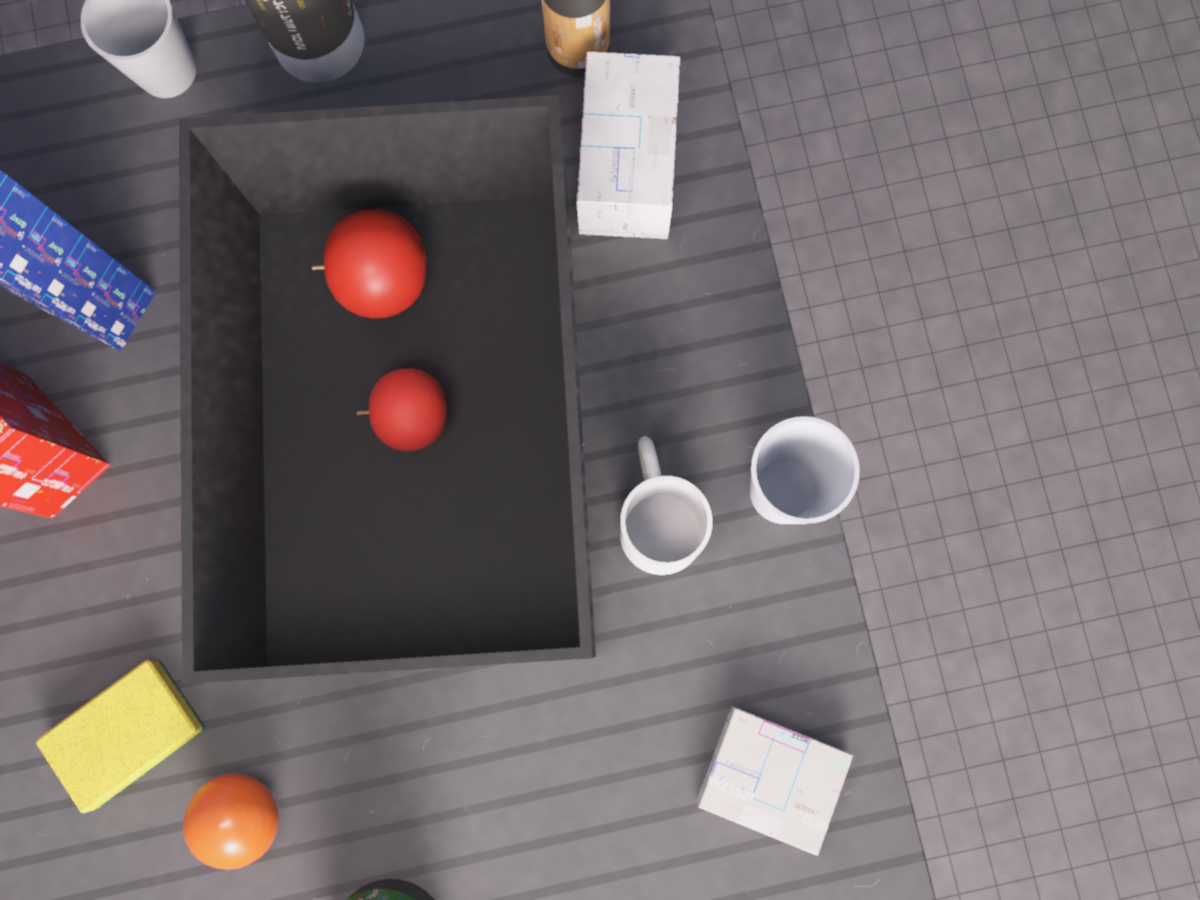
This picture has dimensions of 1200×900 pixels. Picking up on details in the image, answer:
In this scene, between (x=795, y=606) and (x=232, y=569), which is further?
(x=795, y=606)

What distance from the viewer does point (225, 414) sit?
86.9cm

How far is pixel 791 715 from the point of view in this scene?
0.927 meters

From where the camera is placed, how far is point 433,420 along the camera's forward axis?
0.913 metres

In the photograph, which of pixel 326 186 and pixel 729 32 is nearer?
pixel 326 186

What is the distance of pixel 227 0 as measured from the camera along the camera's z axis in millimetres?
1890

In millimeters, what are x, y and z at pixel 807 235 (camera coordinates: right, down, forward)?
(311, -321, 1819)

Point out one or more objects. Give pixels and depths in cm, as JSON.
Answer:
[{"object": "ball", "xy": [231, 821], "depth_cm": 85.5}]

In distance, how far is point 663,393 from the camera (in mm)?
969

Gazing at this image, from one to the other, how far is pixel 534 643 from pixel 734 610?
0.157 meters

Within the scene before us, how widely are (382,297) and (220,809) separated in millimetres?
387

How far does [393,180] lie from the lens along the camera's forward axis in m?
0.940

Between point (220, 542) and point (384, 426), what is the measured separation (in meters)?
0.147

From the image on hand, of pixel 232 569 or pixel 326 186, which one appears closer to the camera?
pixel 232 569

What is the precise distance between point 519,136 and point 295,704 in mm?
460

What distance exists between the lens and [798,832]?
886mm

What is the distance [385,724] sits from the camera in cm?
92.9

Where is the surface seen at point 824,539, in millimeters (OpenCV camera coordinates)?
(175, 70, 949)
